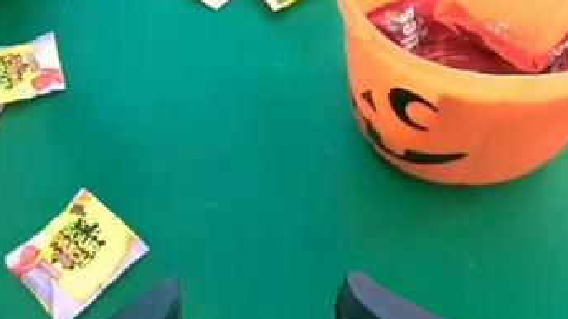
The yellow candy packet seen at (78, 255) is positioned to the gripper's left.
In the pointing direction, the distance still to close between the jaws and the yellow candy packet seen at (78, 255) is 260 millimeters.
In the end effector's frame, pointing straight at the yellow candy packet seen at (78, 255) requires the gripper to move down.
